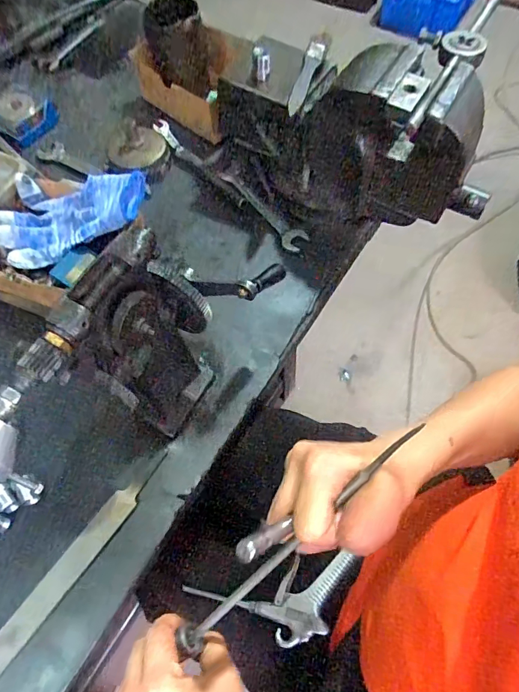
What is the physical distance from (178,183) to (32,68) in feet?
1.205

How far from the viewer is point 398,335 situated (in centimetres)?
161.3

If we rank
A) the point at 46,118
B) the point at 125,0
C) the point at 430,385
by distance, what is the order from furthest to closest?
the point at 430,385
the point at 125,0
the point at 46,118

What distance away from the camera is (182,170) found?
62.9 centimetres

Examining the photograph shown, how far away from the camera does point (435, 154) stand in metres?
0.492

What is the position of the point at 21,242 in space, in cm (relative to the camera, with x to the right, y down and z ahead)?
(-26.1, -10.4, 52.3)

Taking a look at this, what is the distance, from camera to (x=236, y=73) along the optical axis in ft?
1.751

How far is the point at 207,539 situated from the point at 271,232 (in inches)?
15.07

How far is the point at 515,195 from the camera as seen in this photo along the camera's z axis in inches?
61.53

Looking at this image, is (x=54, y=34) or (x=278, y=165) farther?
(x=54, y=34)

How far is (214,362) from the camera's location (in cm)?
48.2

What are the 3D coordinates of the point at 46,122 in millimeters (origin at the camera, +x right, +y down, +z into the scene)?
(-294, -297, 690)

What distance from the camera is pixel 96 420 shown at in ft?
1.362

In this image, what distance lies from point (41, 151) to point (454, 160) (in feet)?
1.765

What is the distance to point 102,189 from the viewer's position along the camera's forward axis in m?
0.527

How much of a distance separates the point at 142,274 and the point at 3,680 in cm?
34.2

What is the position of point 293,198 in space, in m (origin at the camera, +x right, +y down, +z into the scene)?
(0.048, -0.180, 0.599)

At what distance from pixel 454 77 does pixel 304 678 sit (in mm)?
619

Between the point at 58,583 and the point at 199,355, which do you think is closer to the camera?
the point at 58,583

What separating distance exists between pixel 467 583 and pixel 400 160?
43.9cm

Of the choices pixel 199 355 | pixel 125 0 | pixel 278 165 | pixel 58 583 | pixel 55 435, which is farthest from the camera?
pixel 125 0

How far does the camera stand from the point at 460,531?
306mm
